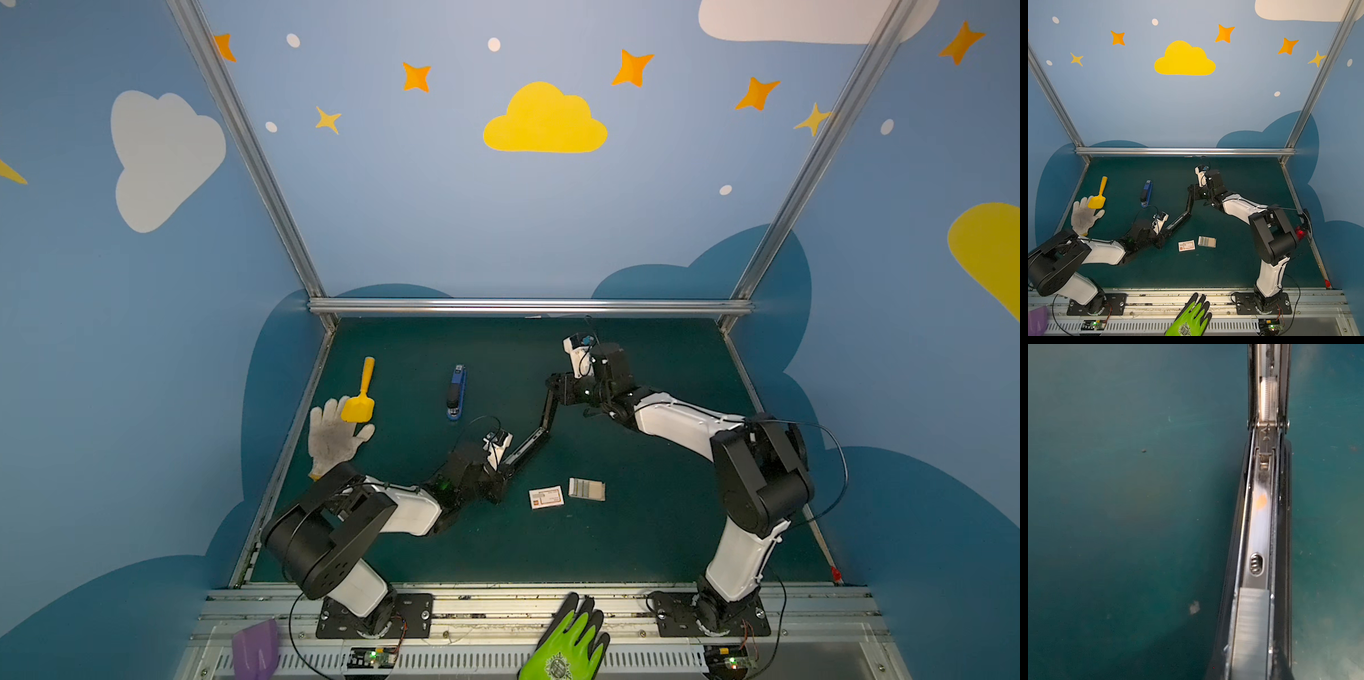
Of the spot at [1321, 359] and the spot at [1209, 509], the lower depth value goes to the spot at [1209, 509].
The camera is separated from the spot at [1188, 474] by 0.15 m.
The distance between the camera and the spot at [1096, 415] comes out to 0.18 m.
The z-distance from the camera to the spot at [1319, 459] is 0.16 m.
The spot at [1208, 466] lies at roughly 0.16 m from the camera.
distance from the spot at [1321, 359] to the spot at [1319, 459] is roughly 0.12 m
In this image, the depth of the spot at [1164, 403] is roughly 0.18 m.
